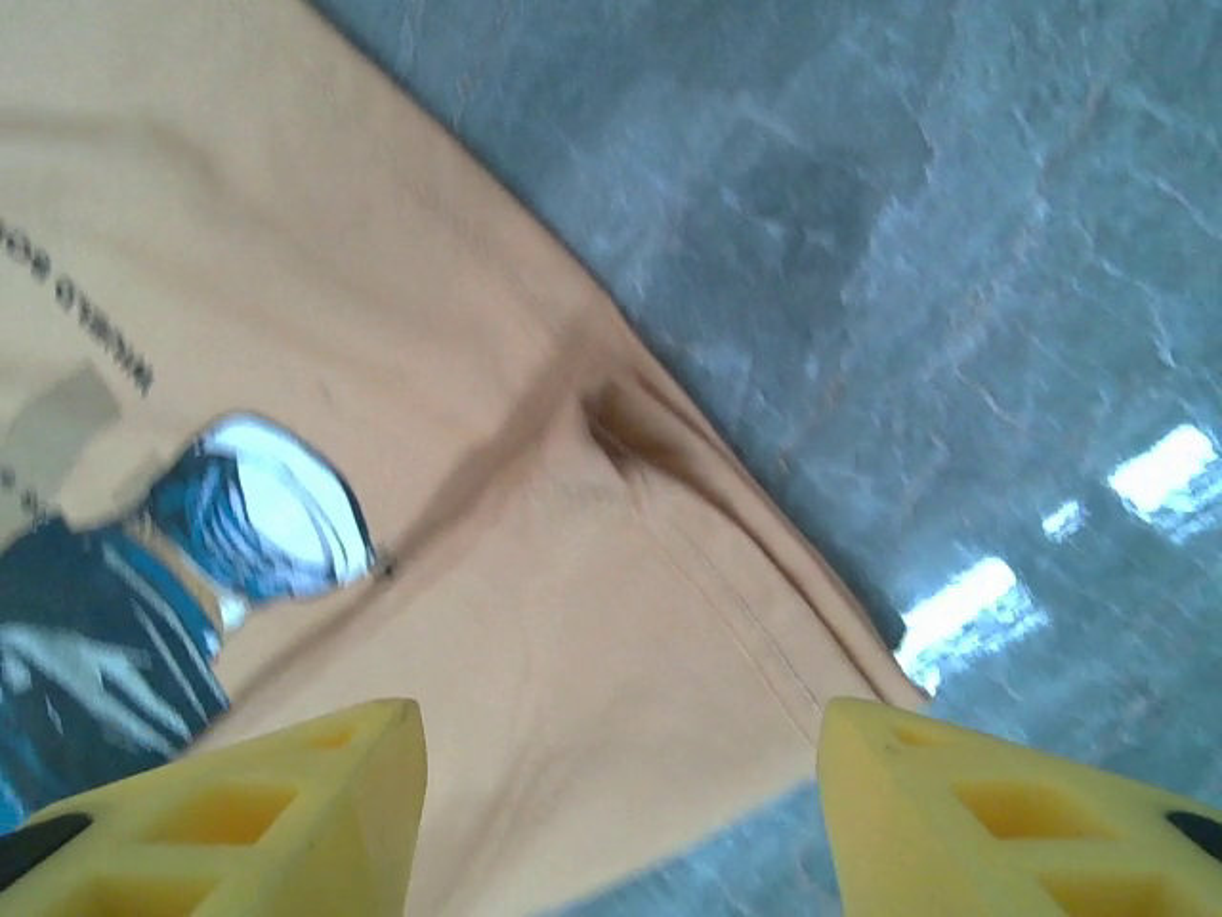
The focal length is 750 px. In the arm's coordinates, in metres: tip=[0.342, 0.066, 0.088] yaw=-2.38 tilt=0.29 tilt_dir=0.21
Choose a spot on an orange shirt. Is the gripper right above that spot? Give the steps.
Orange shirt: at (573, 631)
Spot straight below the gripper: (704, 517)
Gap right in the image ~ -0.030 m
Gap up in the image ~ -0.032 m
Image right, in the arm's axes = (cos(yaw), sin(yaw)) = (cos(-2.38), sin(-2.38)) = (-0.724, -0.690)
Image up, in the arm's axes = (-sin(yaw), cos(yaw)) = (0.690, -0.724)
Move = gap right * image right + gap up * image up = -0.030 * (-0.724, -0.690) + (-0.032) * (0.690, -0.724) = (0.000, 0.044) m
Target = tip + move = (0.342, 0.066) + (0.000, 0.044) = (0.342, 0.110) m
Distance to move = sqrt(0.000**2 + 0.044**2) = 0.044 m
Lined up (within 0.02 m)? 0.044 >= 0.02, so no
